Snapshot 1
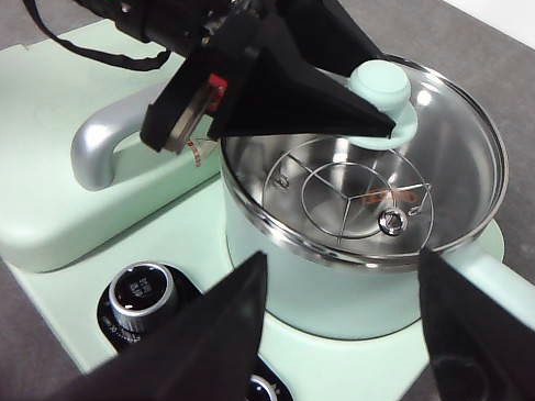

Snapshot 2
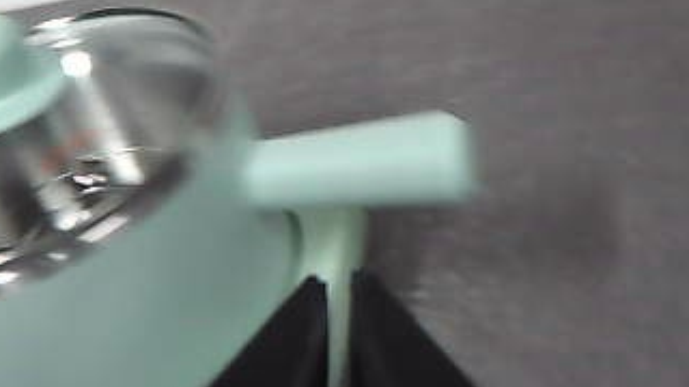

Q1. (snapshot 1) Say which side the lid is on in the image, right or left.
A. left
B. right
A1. B.

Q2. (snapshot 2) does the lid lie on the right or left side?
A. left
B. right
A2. A.

